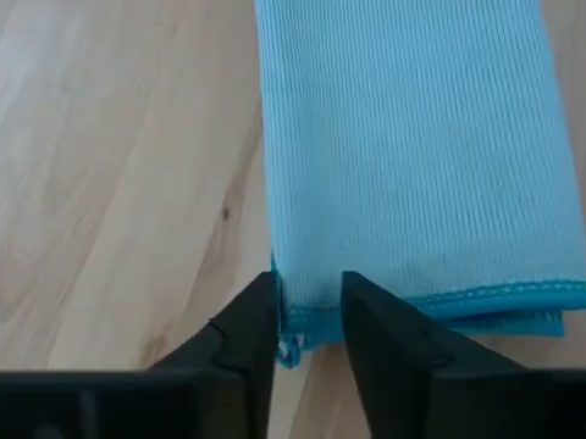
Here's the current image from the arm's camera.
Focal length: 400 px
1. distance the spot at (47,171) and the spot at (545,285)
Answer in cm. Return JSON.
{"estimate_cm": 18.1}
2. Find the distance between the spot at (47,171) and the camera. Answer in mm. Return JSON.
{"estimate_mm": 159}
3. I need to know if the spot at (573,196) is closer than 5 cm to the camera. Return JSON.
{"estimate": false}
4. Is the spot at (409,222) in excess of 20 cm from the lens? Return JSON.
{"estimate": false}
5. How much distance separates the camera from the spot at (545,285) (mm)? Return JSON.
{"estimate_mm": 106}
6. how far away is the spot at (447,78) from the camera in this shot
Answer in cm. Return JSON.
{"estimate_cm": 12.6}
